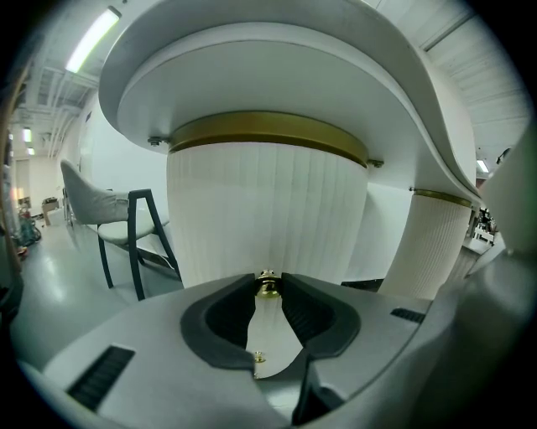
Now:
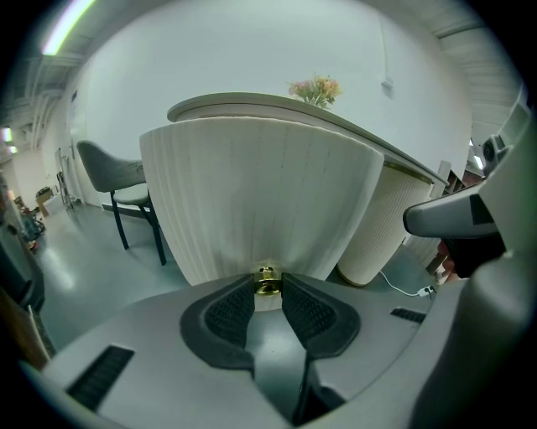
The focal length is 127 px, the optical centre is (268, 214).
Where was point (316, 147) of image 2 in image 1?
moved
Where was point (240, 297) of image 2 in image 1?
on the gripper
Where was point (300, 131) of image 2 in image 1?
moved
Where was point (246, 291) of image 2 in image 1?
on the gripper
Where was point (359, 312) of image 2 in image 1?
on the gripper
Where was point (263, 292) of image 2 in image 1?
on the gripper
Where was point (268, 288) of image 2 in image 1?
on the gripper
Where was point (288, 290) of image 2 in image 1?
on the gripper
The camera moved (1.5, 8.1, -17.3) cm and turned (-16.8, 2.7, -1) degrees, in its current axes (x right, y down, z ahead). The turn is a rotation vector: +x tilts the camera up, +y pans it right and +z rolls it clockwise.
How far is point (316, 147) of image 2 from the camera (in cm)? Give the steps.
In image 1: it moved, so can't triangulate
Estimated depth ≈ 6.7 cm
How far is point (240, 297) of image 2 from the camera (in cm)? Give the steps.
In image 1: it moves with the camera, so can't triangulate
Estimated depth ≈ 8.0 cm
